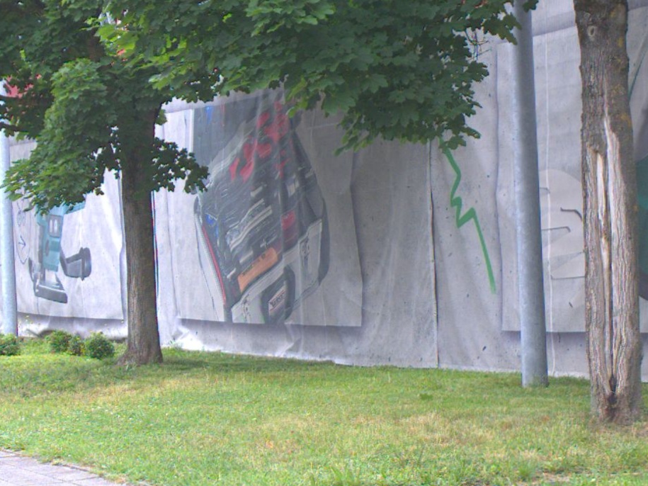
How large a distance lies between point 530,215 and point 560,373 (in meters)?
2.42

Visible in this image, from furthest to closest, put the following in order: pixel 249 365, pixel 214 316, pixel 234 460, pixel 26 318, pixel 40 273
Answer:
1. pixel 40 273
2. pixel 26 318
3. pixel 214 316
4. pixel 249 365
5. pixel 234 460

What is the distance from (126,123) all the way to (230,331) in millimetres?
7776

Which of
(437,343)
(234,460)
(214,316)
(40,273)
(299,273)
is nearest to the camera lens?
(234,460)

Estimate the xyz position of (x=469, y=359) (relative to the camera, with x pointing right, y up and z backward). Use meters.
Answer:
(1.37, -1.08, -22.84)

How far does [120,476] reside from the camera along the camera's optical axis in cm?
1521

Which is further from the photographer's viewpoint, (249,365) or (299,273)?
(299,273)

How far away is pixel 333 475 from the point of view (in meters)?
14.2

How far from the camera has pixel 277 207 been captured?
27222 mm

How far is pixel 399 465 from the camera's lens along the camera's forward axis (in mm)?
14135

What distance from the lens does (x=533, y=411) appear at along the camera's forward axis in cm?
1706

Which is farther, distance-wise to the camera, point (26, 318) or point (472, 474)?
point (26, 318)

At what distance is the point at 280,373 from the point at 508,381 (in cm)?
395

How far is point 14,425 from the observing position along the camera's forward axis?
19.4 meters

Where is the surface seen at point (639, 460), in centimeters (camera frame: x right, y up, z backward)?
(181, -124, -1398)

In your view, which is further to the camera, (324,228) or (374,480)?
(324,228)

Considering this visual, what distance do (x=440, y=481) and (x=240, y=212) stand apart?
15034 millimetres

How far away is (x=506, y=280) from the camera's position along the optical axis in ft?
72.5

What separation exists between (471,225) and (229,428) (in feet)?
19.5

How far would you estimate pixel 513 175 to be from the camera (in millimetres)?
21845

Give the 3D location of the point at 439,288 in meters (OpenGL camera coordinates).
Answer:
(1.10, -0.44, -23.23)

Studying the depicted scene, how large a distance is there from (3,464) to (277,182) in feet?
35.0

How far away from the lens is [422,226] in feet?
77.2
